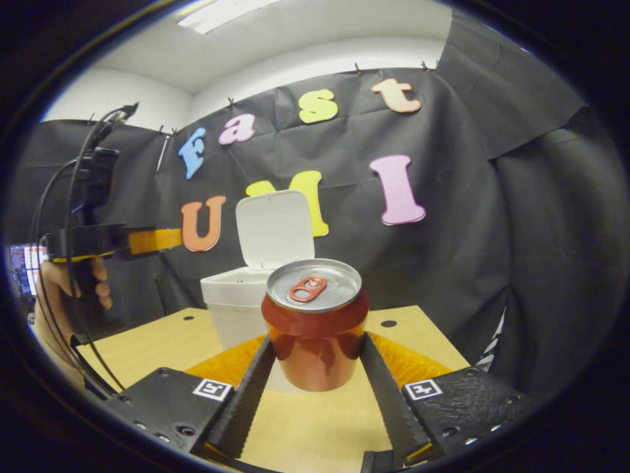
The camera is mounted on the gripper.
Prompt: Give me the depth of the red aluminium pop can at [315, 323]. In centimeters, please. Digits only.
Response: 9.8

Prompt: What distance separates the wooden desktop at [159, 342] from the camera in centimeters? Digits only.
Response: 49.7

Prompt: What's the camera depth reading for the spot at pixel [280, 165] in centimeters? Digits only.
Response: 89.3

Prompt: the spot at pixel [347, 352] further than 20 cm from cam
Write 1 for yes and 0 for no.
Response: 0

